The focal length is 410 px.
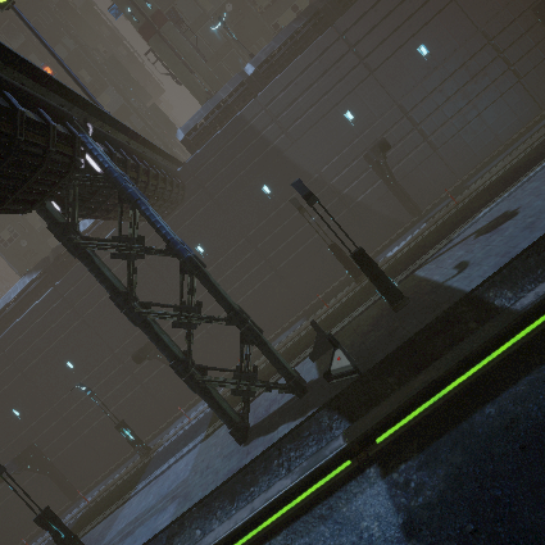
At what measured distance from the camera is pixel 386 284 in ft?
45.5

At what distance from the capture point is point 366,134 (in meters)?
25.3

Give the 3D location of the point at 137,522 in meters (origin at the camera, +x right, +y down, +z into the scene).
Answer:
(-4.97, 9.20, 14.62)

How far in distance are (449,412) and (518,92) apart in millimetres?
23060

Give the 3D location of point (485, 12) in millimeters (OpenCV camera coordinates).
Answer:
(12189, -14952, 24645)

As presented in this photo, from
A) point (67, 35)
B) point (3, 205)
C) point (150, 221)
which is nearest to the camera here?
point (3, 205)

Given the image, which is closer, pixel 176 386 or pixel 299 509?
pixel 299 509

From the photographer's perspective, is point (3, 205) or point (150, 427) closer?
point (3, 205)

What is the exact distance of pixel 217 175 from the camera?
25837 millimetres

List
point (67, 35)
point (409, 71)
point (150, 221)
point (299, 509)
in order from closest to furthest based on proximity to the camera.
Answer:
point (299, 509) < point (150, 221) < point (409, 71) < point (67, 35)

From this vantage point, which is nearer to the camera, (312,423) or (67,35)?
(312,423)

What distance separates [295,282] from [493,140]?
570 inches

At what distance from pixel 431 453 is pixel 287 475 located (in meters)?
3.83

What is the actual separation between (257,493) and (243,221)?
1746cm

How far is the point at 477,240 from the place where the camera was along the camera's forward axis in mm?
14483

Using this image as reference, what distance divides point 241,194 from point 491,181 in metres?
13.7

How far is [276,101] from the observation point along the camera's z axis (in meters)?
25.3

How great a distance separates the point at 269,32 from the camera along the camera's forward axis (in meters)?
35.5

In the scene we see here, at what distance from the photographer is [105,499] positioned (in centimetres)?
2112

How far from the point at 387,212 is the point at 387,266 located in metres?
6.74

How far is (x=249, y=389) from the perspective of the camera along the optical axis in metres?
13.5

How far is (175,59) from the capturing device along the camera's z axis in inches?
1156

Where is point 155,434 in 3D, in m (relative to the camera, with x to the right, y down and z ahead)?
(-7.77, 10.72, 26.57)
